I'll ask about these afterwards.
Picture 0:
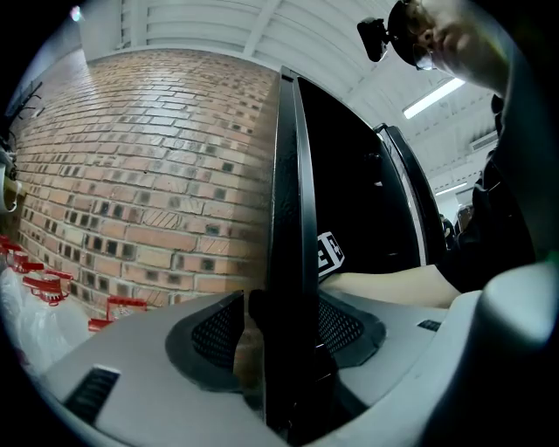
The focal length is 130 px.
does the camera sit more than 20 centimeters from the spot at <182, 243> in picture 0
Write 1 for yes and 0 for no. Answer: 1
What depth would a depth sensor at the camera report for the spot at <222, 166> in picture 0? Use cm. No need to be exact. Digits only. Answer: 45
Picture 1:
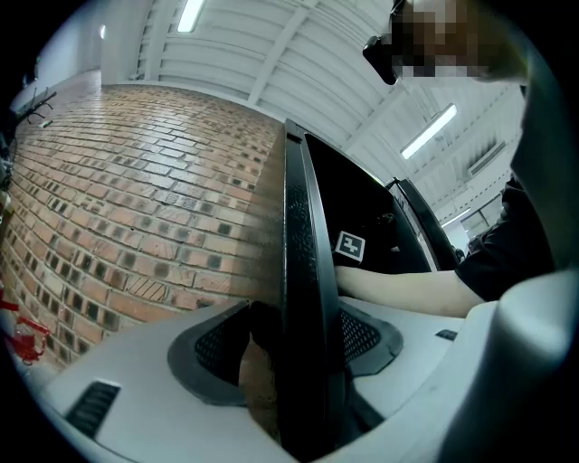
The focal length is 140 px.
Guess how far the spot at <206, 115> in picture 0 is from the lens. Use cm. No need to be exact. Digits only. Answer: 46
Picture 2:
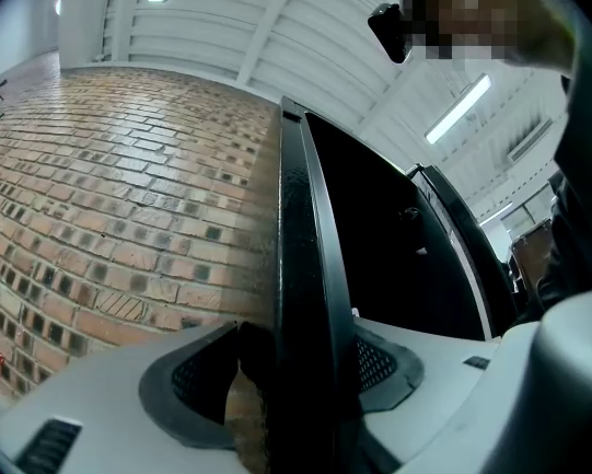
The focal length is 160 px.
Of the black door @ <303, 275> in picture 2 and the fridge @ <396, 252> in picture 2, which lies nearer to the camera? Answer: black door
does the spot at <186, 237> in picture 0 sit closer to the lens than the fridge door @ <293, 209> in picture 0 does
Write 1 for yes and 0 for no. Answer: 0
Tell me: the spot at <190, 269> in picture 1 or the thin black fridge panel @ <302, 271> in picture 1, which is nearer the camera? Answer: thin black fridge panel @ <302, 271> in picture 1
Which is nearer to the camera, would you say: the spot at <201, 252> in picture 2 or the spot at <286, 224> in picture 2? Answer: spot at <286, 224> in picture 2
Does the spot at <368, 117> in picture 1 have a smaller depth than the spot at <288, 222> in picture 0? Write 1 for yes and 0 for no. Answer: 0
